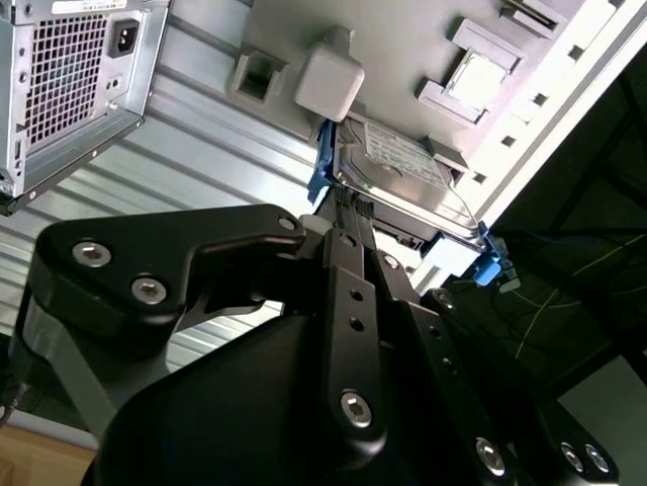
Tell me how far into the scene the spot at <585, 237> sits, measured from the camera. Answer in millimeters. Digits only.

1304

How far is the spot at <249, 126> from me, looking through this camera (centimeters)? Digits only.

35.4

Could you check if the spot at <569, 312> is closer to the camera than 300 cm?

yep

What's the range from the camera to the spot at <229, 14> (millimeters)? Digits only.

307

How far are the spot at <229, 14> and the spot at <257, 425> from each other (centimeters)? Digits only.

32.4

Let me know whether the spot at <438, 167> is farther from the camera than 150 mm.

yep

